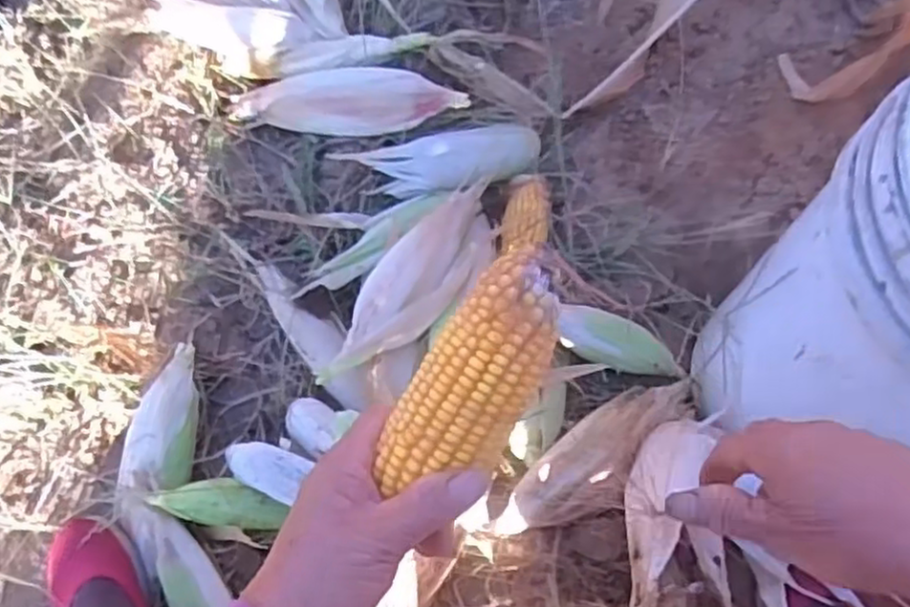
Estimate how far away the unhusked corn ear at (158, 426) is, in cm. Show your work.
Opposite edges: (179, 343), (154, 490)
Physical size: about 16.0 cm
Apparent size = sqrt((179 - 154)^2 + (490 - 343)^2) = 149 px
Focal length: about 730 px
Depth = focal length * physical size / apparent size = 730 * 16.0 / 149 = 78.4 cm
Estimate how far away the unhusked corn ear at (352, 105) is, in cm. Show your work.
Opposite edges: (233, 102), (470, 102)
Physical size: about 27.9 cm
Apparent size = 470 - 233 = 237 px
Depth = focal length * physical size / apparent size = 730 * 27.9 / 237 = 85.9 cm
